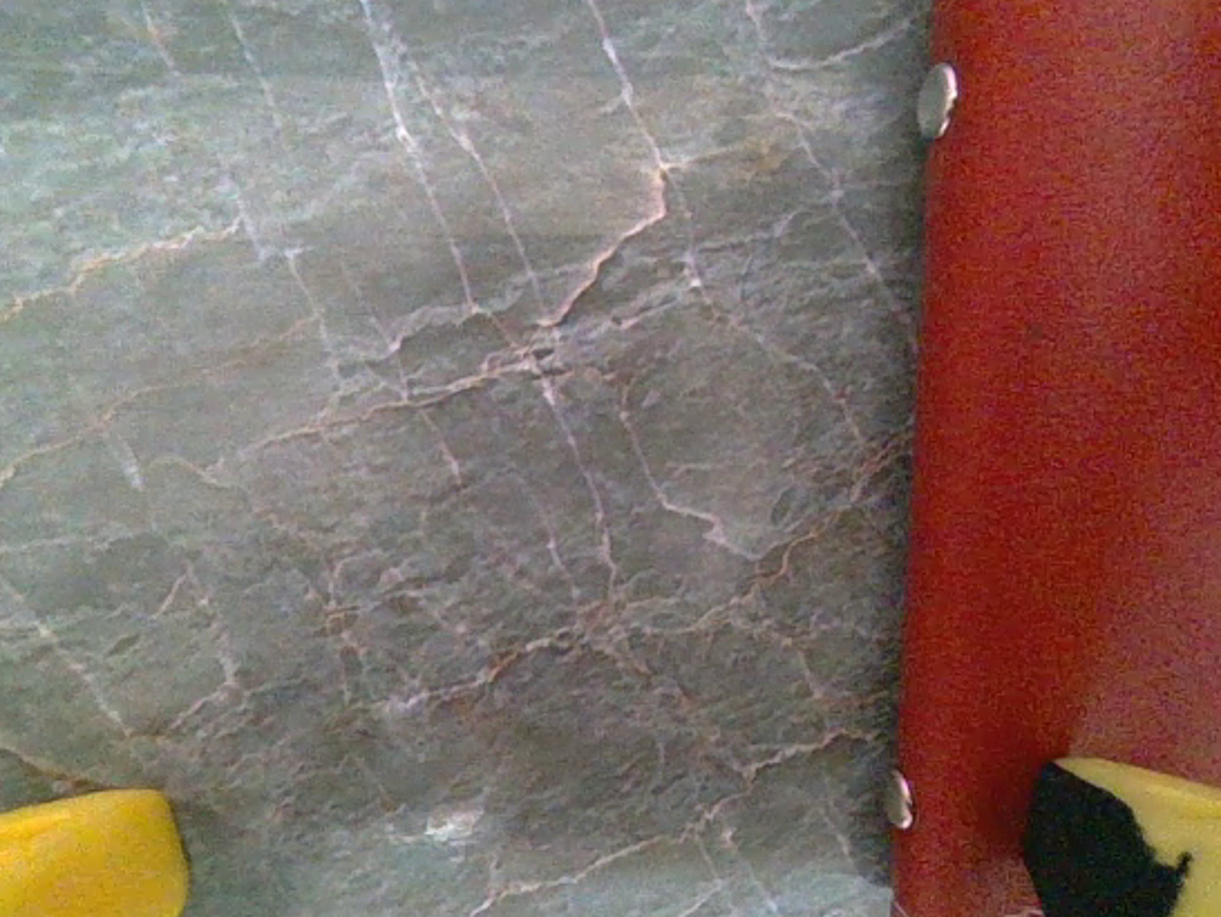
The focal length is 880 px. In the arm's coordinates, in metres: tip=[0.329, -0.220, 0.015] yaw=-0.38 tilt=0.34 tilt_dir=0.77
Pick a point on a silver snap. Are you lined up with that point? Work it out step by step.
Silver snap: pixel (940, 86)
Spot straight below the gripper: (589, 784)
Offset right in the picture ≈ 0.033 m
Offset up in the picture ≈ 0.071 m
Picture right, in the arm's axes = (cos(yaw), sin(yaw)) = (cos(-0.38), sin(-0.38)) = (0.929, -0.371)
Picture up, in the arm's axes = (-sin(yaw), cos(yaw)) = (0.371, 0.929)
Move = offset right * picture right + offset up * picture up = 0.033 * (0.929, -0.371) + 0.071 * (0.371, 0.929) = (0.057, 0.054) m
Goal = tip + move = (0.329, -0.220) + (0.057, 0.054) = (0.386, -0.166) m
Distance to move = sqrt(0.057^2 + 0.054^2) = 0.079 m
Lined up (within 0.02 m)? 0.079 >= 0.02, so no
